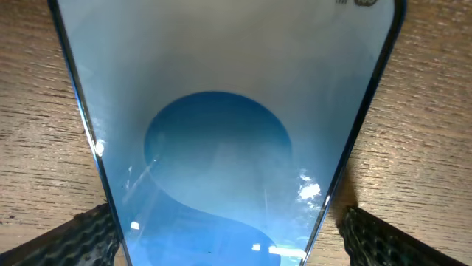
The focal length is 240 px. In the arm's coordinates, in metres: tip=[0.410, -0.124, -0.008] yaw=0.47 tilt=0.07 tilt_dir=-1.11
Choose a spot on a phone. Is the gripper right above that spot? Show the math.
Phone: at (225, 85)
Where the gripper would land: (234, 218)
Error right in the image: about -0.003 m
Error up in the image: about 0.054 m
Image right, in the arm's axes = (cos(yaw), sin(yaw)) = (cos(0.47), sin(0.47)) = (0.892, 0.453)
Image up, in the arm's axes = (-sin(yaw), cos(yaw)) = (-0.453, 0.892)
Move = error right * image right + error up * image up = -0.003 * (0.892, 0.453) + 0.054 * (-0.453, 0.892) = (-0.027, 0.047) m
New position = tip + move = (0.410, -0.124) + (-0.027, 0.047) = (0.383, -0.077) m
Distance to move = sqrt((-0.027)^2 + 0.047^2) = 0.054 m
Lined up (within 0.02 m)? 0.054 >= 0.02, so no
